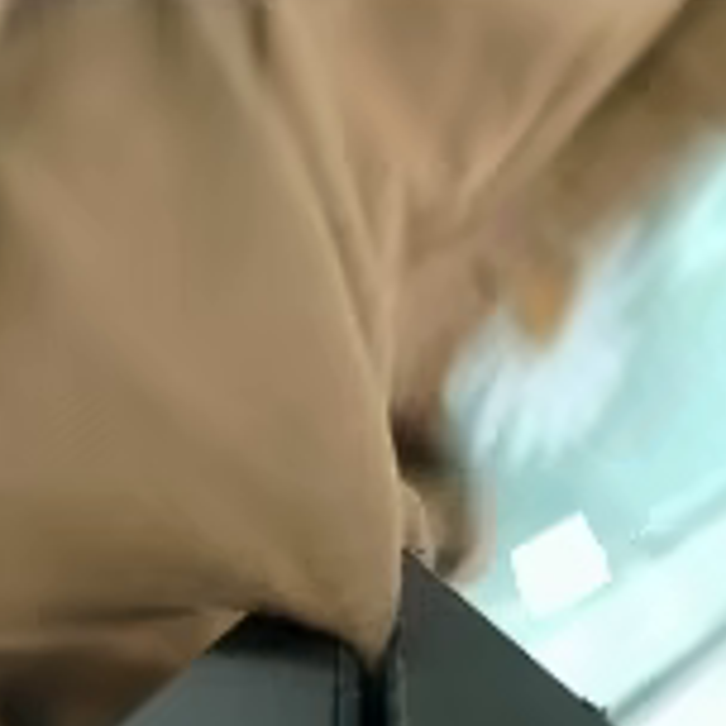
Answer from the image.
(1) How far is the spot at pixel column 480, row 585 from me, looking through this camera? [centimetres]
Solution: ~46.0 cm.
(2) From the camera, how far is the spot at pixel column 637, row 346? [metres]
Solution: ~0.512 m.
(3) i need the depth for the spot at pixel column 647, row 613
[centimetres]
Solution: ~52.3 cm.
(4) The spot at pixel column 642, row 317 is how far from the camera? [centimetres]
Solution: ~51.3 cm.
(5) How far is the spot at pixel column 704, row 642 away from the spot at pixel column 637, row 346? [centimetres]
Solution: ~15.3 cm.
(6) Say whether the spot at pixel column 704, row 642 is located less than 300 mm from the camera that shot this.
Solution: No.
